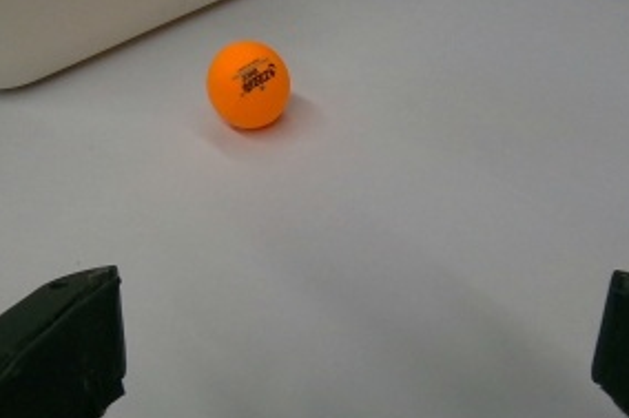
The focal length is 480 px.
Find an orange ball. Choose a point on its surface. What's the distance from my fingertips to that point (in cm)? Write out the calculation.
Where the fingertips would meet: pixel (347, 282), depth: about 11.2 cm
Orange ball: pixel (249, 76), depth: about 21.3 cm
Ahead = object depth - fingertip depth = 21.3 - 11.2 = 10.1 cm
Right of the fingertips: about -3.5 cm
Down from the fingertips: about -8.4 cm
Total distance = sqrt(ahead^2 + right^2 + down^2) = sqrt(10.1^2 + (-3.5)^2 + (-8.4)^2) = 13.6 cm
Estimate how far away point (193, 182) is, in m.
0.218
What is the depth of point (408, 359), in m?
0.158
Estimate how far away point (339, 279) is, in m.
0.180
